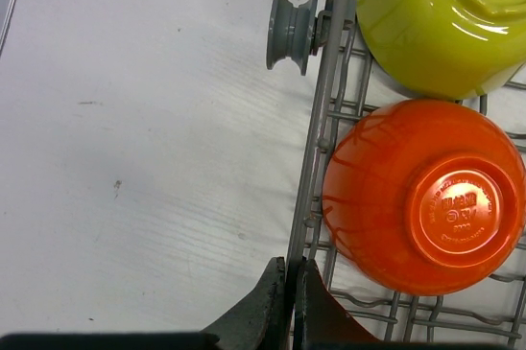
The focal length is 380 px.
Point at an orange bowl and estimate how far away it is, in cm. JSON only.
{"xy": [425, 190], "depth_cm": 15.3}
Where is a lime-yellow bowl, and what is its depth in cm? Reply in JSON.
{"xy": [448, 42], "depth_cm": 16.0}
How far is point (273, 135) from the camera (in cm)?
21.2
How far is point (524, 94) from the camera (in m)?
0.216
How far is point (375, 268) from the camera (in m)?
0.176
